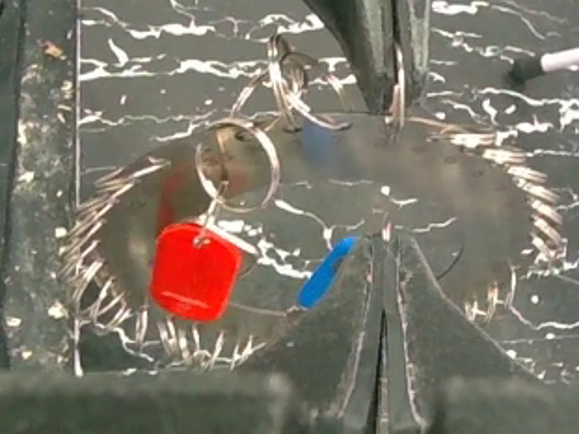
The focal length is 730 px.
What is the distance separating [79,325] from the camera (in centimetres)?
40.8

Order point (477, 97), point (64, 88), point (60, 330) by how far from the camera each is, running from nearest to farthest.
point (60, 330) → point (64, 88) → point (477, 97)

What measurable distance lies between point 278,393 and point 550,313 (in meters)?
0.487

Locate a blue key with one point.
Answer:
(328, 269)

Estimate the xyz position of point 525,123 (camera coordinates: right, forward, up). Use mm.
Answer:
(191, 569, 75)

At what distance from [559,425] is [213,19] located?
530mm

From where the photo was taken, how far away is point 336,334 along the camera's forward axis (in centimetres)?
9.4

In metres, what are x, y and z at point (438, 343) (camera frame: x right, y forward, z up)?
(0.018, 0.090, -0.016)

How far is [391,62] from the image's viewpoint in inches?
6.40

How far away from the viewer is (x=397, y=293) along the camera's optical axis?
11.0cm

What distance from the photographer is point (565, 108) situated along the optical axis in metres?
0.590

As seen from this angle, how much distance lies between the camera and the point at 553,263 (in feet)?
1.662

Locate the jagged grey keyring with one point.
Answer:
(529,209)

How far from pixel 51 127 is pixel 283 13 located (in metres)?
0.192

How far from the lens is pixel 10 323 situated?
40.6 cm

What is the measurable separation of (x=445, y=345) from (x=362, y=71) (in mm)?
95

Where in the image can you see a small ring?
(239, 159)

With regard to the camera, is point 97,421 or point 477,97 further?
point 477,97

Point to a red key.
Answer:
(192, 269)

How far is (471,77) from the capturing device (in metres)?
0.578

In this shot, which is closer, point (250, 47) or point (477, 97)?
point (250, 47)
